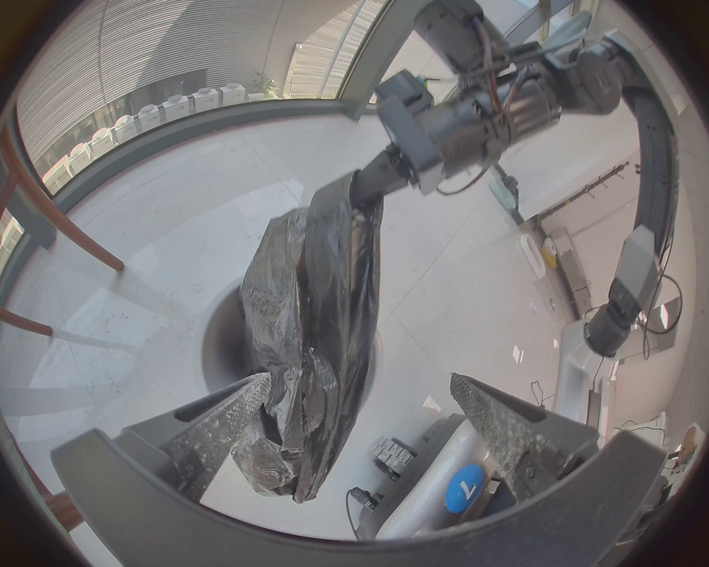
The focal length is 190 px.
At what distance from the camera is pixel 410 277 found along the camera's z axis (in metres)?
0.65

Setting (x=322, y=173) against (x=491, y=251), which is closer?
(x=322, y=173)

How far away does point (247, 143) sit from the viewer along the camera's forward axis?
0.55 m

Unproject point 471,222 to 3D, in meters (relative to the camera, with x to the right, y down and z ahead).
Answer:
(0.704, -0.367, 1.016)

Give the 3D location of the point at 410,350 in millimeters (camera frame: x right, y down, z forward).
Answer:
(170, 211, 558)

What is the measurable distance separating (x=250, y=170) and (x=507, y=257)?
1.55 meters

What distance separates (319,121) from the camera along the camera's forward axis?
0.77 metres

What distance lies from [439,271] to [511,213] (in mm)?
1608

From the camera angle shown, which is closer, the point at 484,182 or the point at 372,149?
the point at 372,149

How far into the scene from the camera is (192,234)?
15.47 inches

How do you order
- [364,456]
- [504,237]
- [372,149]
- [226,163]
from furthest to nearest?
1. [504,237]
2. [372,149]
3. [226,163]
4. [364,456]

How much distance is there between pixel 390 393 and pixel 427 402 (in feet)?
0.50

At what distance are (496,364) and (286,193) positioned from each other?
3.655 ft

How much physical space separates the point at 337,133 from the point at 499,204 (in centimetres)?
158.0

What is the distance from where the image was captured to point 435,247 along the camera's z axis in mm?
771

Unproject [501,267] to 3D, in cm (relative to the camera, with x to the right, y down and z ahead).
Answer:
(92.3, -9.8, 102.1)

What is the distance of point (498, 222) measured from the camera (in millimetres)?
1257

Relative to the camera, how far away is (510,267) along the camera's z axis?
109.6cm

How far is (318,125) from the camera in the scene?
2.458ft

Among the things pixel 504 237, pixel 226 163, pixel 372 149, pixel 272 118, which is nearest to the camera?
pixel 226 163

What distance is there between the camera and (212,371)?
17.1 centimetres

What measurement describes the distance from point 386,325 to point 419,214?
53.4 cm

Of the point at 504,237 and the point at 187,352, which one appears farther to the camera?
the point at 504,237
